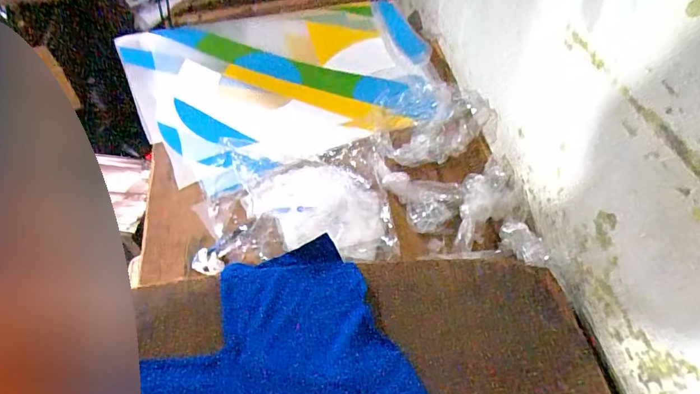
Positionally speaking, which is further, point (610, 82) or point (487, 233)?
point (487, 233)

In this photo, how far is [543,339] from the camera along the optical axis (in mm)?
560

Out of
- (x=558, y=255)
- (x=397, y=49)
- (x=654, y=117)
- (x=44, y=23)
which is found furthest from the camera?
(x=44, y=23)

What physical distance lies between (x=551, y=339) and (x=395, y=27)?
2.282ft

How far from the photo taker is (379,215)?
712 millimetres

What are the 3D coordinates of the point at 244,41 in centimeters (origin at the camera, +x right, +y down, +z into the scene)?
(-25.4, -36.5, 103.2)

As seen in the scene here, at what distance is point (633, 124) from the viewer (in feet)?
1.626

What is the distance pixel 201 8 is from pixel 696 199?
1.124 metres

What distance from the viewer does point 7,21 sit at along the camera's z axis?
1.370 m

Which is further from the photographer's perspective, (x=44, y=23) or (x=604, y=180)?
(x=44, y=23)

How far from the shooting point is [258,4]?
1163mm

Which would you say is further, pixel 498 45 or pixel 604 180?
pixel 498 45

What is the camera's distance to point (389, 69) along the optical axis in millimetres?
1057

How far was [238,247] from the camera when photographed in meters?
0.665

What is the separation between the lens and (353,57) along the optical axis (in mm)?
1019

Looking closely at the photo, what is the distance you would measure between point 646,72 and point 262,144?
55.5 cm

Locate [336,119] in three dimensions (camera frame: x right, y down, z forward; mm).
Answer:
(-33, -153, 888)

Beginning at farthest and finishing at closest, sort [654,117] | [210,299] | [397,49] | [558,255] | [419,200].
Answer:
[397,49] → [419,200] → [558,255] → [210,299] → [654,117]

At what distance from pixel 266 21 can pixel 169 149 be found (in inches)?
14.62

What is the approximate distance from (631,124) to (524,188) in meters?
0.246

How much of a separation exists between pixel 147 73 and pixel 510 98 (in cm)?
71.5

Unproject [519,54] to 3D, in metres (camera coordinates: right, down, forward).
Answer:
(0.262, -0.224, 0.752)

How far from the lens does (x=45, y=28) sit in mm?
1378
